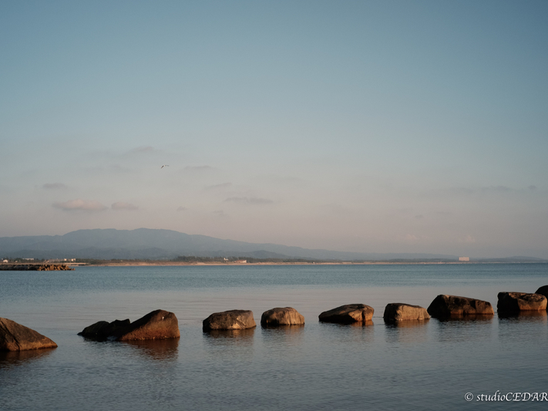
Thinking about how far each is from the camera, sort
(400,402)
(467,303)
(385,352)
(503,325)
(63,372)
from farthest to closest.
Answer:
(467,303)
(503,325)
(385,352)
(63,372)
(400,402)

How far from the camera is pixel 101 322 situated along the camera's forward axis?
21.6 meters

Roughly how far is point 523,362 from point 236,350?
345 inches

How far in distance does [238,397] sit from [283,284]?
5749 centimetres

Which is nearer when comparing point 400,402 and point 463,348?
point 400,402

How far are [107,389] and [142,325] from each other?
25.5 feet

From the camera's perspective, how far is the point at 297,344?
19411 millimetres

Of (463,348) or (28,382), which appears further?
(463,348)

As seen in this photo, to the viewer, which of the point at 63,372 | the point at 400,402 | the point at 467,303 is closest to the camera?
the point at 400,402

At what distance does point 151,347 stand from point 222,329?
4.77 m

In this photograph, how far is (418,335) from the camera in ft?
70.3

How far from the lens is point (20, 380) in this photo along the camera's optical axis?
1354cm

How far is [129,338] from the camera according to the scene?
20110mm

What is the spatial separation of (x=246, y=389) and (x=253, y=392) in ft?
0.90

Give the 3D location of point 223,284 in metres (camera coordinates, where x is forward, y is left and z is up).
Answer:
(74.12, 6.84, -10.75)

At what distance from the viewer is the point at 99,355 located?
1706 cm

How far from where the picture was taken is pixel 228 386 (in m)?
13.1

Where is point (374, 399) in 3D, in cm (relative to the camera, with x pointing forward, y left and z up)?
(1186, -217, -422)

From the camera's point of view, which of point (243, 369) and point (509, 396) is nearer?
point (509, 396)

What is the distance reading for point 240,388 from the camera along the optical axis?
12.9 m

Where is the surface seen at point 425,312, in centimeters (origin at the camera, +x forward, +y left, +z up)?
(2659, -734, -521)

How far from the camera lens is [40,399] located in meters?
11.8

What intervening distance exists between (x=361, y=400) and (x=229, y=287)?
53.4 m
